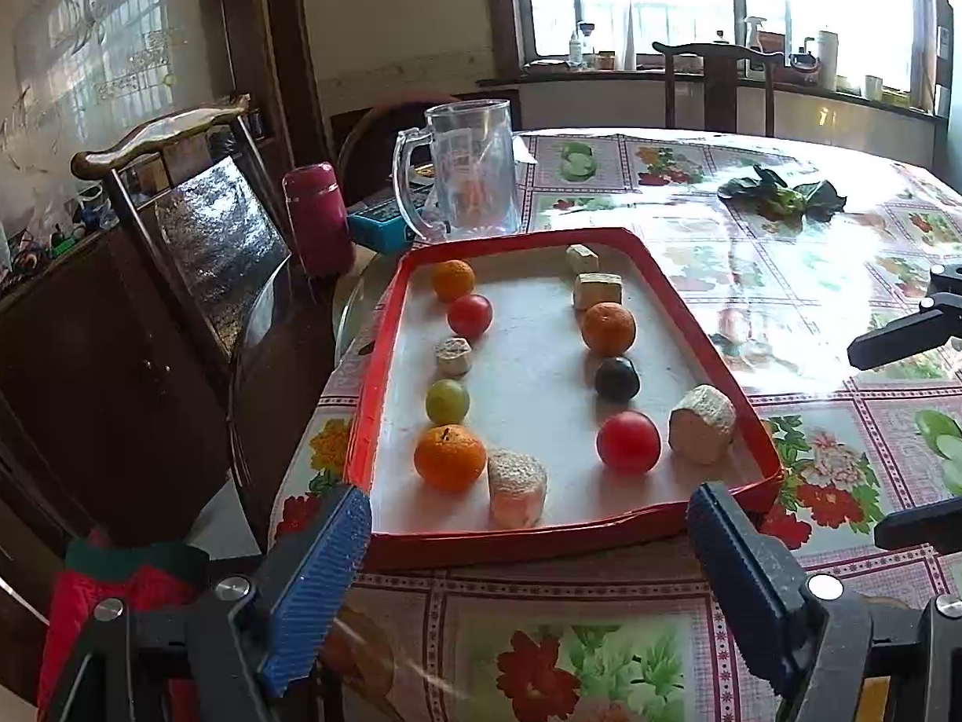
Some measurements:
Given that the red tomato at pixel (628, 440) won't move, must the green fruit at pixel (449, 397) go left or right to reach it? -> right
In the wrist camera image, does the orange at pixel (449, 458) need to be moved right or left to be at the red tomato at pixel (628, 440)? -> right
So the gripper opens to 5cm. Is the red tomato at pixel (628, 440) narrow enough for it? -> yes
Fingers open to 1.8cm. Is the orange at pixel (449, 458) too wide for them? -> yes
